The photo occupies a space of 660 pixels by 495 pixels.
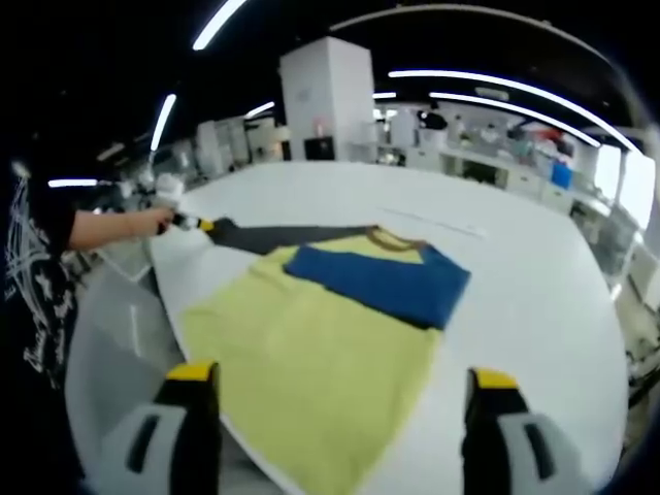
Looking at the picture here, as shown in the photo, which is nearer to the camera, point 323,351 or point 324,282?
point 323,351

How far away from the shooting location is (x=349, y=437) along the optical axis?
161 millimetres

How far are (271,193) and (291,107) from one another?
8.944 feet

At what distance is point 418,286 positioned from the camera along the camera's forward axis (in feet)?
1.05

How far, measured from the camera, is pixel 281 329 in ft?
0.92

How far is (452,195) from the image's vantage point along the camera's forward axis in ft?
2.25

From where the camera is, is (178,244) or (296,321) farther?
(178,244)

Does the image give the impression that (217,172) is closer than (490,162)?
No

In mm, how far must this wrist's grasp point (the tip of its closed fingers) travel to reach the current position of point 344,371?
114

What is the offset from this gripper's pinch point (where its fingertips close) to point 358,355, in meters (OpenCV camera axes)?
(0.013, 0.047, 0.113)

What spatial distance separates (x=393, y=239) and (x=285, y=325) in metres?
0.28

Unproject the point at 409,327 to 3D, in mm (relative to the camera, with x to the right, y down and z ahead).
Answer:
(93, 77, 263)

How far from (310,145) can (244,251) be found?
2.60 m

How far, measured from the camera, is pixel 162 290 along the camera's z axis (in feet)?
1.22

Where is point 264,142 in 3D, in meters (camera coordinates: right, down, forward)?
(-2.133, -3.638, 5.281)

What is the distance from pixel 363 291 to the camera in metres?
0.32

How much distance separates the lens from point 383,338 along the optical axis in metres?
0.26

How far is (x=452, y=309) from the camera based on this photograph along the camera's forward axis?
27.2 cm

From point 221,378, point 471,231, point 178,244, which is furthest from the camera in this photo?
point 178,244

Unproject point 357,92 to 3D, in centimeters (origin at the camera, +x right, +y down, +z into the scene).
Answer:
(27.9, -254.6, 237.0)

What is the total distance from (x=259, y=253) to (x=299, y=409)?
34.2cm

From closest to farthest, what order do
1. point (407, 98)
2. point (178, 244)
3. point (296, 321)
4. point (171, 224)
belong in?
point (296, 321), point (171, 224), point (178, 244), point (407, 98)

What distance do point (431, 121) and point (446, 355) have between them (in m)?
4.60

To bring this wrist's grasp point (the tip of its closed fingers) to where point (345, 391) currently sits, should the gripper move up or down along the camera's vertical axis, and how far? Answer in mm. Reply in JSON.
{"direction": "down", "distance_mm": 76}

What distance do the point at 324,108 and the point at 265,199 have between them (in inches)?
94.38

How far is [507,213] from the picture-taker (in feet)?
1.80

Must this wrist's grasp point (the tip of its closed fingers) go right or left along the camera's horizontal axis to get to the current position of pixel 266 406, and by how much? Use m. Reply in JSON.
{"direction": "left", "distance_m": 0.089}
